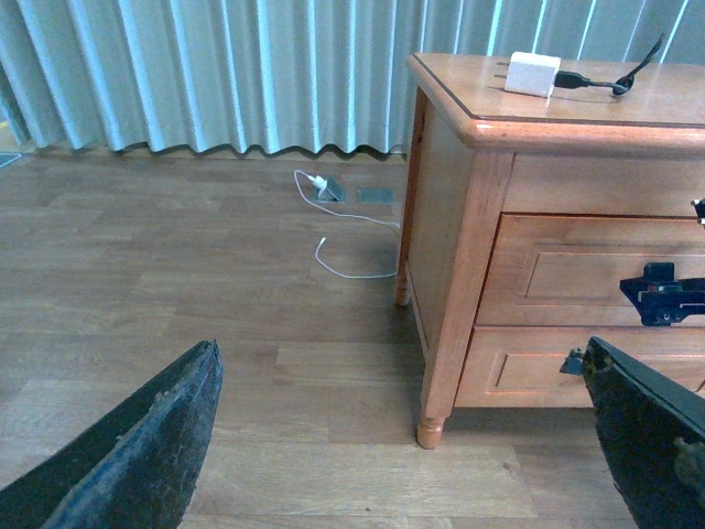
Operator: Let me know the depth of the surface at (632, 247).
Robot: 46.3 cm
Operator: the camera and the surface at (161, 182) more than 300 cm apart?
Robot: No
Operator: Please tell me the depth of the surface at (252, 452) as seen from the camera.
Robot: 66.5 cm
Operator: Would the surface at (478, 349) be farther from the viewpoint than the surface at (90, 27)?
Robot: No
